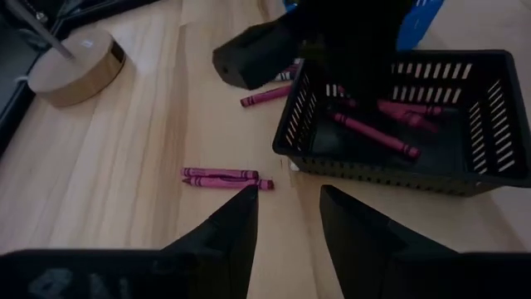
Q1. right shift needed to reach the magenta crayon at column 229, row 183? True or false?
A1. false

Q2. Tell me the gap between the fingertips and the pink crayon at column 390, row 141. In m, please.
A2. 0.16 m

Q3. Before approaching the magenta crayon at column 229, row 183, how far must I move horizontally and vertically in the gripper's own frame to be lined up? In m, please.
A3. left by 0.05 m, down by 0.06 m

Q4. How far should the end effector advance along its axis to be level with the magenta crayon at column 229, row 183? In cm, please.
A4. 13 cm

